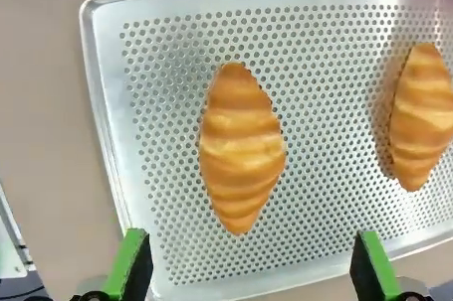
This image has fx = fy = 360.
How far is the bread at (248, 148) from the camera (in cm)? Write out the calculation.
Real span: about 6.5 cm
Endpoints: (199, 148), (284, 148)
Apparent span = 284 - 199 = 85 px
Distance = focal length * real span / apparent span = 360 * 6.5 / 85 = 27.5 cm
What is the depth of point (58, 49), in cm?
25.4
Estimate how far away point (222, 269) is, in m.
0.349
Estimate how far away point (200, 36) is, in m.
0.277
